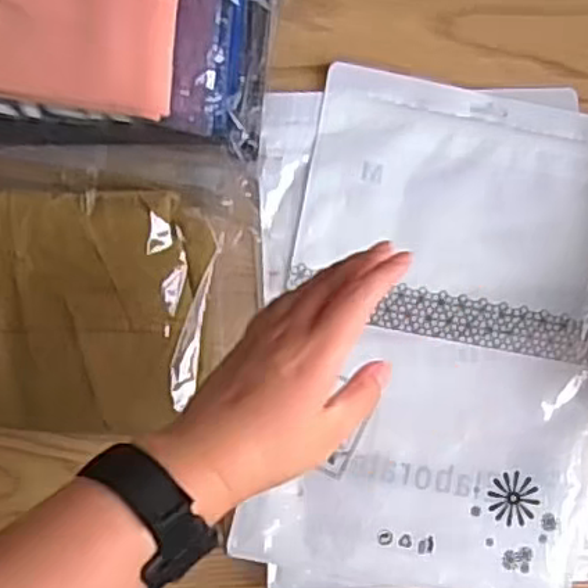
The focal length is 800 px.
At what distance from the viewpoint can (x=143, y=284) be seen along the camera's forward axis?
0.578m

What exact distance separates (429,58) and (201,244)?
224 millimetres

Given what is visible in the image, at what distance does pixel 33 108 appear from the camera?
21.95 inches

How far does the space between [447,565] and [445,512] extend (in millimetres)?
35

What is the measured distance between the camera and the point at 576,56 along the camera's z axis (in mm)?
588

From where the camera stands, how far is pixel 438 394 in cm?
56.3

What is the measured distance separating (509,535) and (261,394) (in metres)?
0.247

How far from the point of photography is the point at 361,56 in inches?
24.35

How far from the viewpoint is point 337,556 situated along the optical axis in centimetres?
54.8

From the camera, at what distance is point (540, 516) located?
53.0 cm

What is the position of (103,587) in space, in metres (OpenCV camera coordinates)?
(-0.076, 0.121, 0.343)

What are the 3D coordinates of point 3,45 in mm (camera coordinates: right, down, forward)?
(-165, -144, 519)

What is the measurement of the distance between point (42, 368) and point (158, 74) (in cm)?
22.5

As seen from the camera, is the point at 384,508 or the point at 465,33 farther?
the point at 465,33

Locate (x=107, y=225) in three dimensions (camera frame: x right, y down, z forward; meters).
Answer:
(-0.122, -0.045, 0.583)

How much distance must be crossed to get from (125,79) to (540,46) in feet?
0.998

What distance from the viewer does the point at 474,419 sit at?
55.4 centimetres

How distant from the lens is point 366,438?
0.565m

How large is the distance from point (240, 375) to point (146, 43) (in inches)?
8.61

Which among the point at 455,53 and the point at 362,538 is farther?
the point at 455,53
